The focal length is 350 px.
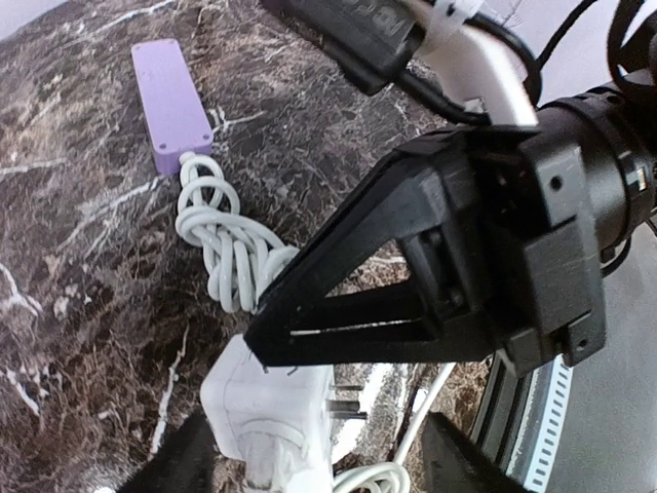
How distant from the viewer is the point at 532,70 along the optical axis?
0.080 metres

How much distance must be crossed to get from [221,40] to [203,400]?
393 mm

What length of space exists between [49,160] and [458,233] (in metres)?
0.324

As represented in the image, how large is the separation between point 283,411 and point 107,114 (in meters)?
0.304

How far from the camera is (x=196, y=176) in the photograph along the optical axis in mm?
253

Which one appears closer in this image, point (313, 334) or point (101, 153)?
point (313, 334)

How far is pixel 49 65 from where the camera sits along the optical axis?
281mm

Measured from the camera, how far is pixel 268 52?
37.7 cm

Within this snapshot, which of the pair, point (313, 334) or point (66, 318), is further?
point (66, 318)

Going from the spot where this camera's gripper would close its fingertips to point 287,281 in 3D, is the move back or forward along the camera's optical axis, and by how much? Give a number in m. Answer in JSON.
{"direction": "forward", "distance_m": 0.018}

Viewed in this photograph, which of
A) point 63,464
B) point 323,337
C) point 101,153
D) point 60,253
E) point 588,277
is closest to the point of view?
point 588,277

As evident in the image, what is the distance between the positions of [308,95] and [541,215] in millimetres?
344

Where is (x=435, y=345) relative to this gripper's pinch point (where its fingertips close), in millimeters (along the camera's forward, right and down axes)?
(10, 33, -24)

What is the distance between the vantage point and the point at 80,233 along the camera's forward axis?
0.752 ft

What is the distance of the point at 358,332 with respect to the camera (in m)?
0.114

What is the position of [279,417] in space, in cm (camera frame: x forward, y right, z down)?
(14.4, -1.8, 7.5)

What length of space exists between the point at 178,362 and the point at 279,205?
14.8 cm

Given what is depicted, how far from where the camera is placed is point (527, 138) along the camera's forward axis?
0.069 meters

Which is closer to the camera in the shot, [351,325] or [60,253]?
[351,325]

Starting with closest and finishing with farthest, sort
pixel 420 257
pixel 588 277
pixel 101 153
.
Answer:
pixel 588 277 → pixel 420 257 → pixel 101 153

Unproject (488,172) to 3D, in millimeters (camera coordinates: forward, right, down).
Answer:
(79, 42, -19)

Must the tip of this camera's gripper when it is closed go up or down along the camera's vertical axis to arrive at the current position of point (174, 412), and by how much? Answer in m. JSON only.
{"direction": "down", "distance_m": 0.054}

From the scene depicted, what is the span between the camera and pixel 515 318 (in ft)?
0.267

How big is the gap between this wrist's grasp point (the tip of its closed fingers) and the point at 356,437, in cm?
16.2

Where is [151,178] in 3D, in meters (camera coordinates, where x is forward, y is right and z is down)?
(0.267, -0.140, -0.058)

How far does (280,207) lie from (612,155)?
246 mm

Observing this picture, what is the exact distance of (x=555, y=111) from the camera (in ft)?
0.278
